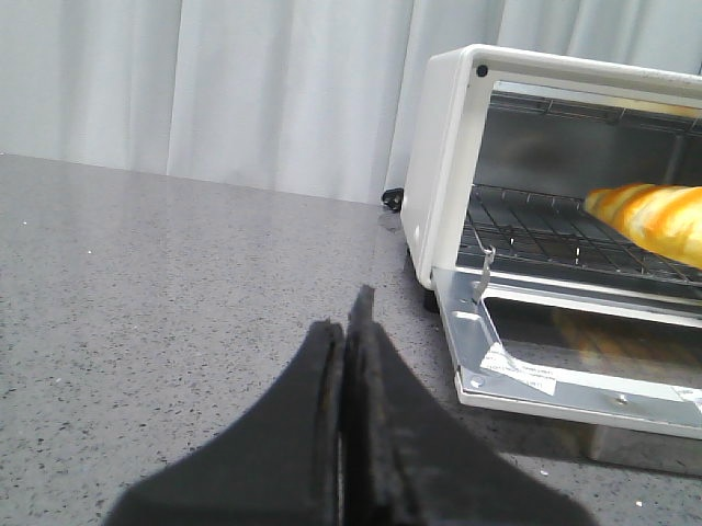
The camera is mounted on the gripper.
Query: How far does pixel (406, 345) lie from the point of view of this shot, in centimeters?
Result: 37 cm
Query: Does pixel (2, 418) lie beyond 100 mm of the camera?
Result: yes
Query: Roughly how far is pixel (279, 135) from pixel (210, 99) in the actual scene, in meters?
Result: 0.10 m
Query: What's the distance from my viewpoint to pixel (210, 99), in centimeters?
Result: 74 cm
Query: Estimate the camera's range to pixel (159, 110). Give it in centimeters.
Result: 74 cm
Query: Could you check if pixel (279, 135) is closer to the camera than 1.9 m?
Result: yes
